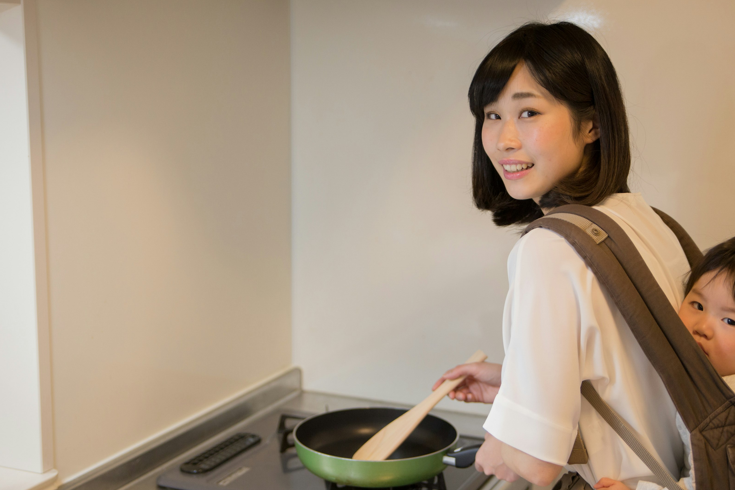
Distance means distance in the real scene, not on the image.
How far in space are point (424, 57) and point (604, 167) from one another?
709mm

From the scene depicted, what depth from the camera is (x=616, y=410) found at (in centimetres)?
78

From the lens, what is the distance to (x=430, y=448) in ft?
4.38

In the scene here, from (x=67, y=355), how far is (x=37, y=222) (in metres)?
0.20

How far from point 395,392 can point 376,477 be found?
0.48m

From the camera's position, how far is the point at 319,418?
1358 mm

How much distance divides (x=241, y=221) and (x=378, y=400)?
0.47 metres

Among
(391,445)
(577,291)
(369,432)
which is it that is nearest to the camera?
(577,291)

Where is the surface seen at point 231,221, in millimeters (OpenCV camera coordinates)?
(-252, -43, 1460)

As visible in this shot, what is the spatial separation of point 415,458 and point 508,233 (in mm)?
514

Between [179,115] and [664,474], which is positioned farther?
[179,115]

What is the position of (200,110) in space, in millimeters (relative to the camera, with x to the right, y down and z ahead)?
(-286, -231, 1355)

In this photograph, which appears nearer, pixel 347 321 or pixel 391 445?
pixel 391 445

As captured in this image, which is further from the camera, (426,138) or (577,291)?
(426,138)

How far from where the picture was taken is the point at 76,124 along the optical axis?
109 cm

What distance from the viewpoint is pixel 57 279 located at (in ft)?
3.55

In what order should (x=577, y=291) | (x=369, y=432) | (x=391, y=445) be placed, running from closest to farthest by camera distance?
(x=577, y=291) → (x=391, y=445) → (x=369, y=432)

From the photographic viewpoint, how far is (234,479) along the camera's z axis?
1.25 metres

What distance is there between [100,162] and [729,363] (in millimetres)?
868

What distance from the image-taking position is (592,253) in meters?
0.72

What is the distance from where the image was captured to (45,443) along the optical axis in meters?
1.08

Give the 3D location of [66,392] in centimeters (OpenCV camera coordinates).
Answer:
(-42, 21, 111)

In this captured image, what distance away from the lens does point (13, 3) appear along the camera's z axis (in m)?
0.99
